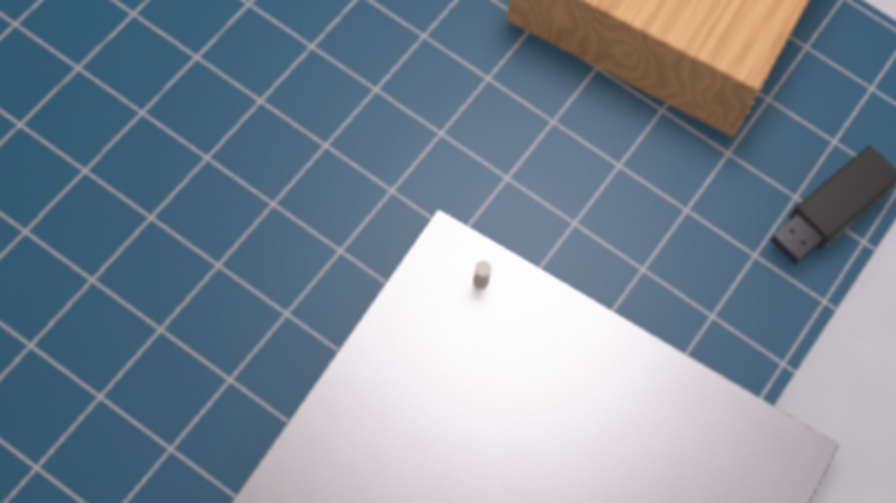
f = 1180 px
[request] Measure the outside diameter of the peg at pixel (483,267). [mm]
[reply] 6
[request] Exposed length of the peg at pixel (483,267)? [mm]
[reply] 10
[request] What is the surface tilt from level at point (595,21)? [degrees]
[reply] 89
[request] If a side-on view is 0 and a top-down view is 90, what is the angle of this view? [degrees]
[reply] 65
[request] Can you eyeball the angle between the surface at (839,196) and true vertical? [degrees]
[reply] 90
